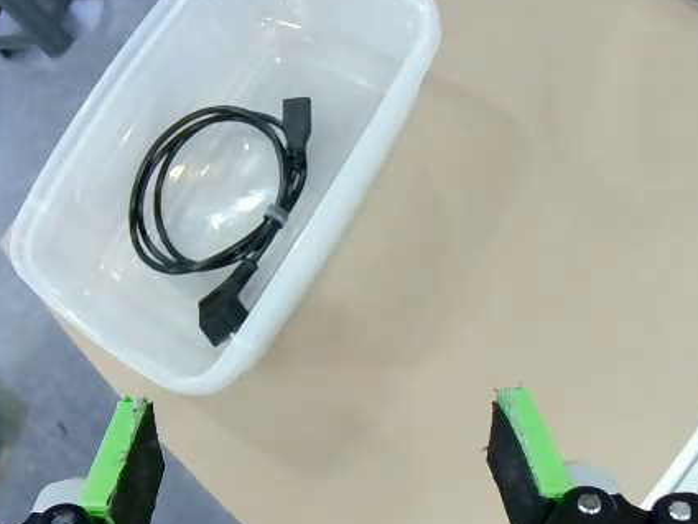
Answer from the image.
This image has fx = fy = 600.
(1) dist the point at (609, 159) to the point at (344, 300) in centimeters?
Solution: 25.2cm
(2) Q: distance between the point at (193, 262) and the point at (356, 379) in centimeters?
Solution: 15.7cm
(3) Estimate the camera's range to the point at (344, 434). Report lengths in centimeters.
Solution: 44.8cm
(4) The point at (341, 343) to the point at (344, 434), how far in centimeters?
Solution: 7.1cm
(5) What is the distance between the camera and the point at (341, 343) in centimeters?
Solution: 46.5cm
(6) From this vantage point, how far off is the point at (356, 379) in centimeters?
Solution: 45.7cm
(7) From the camera, how far is the point at (193, 262) in centimeters?
Solution: 45.9cm
(8) What's the camera depth reading for the point at (609, 159) in centimeters?
Solution: 46.6cm
